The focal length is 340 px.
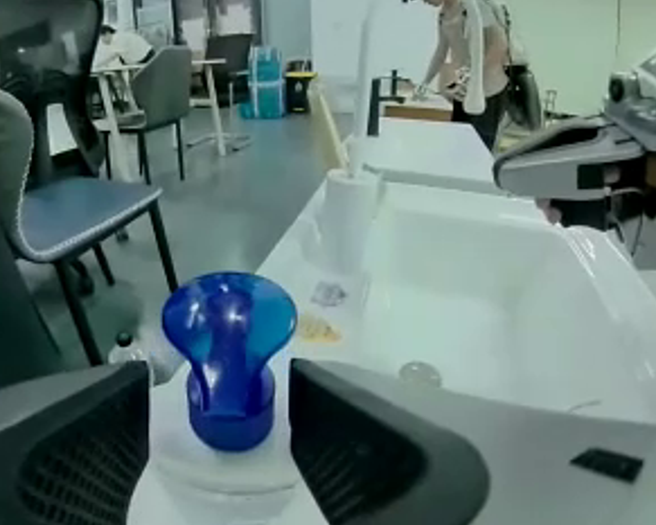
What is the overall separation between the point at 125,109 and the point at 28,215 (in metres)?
1.211

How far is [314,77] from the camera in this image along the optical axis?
12.769ft

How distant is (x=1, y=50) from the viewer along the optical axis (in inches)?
19.25

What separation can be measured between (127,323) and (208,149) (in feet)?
6.506

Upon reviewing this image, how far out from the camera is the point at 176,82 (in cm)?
147.0

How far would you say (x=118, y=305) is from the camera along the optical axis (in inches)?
39.80

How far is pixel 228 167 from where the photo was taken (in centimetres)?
222.9

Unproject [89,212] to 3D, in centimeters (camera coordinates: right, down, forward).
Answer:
(-50.0, -9.1, 59.9)

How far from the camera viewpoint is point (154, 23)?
4.063 meters

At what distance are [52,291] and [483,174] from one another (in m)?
1.399

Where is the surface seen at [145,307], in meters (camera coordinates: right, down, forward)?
(-0.591, 0.171, 1.034)

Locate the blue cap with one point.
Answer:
(226,350)

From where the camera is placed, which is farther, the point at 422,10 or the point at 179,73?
the point at 422,10

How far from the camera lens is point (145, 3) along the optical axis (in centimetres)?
388.4

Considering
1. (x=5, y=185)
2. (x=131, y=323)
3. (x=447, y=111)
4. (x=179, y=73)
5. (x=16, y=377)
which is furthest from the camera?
(x=447, y=111)

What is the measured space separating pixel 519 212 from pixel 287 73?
4.120 m

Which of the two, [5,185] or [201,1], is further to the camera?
[201,1]

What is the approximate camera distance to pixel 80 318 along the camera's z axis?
1.858 ft
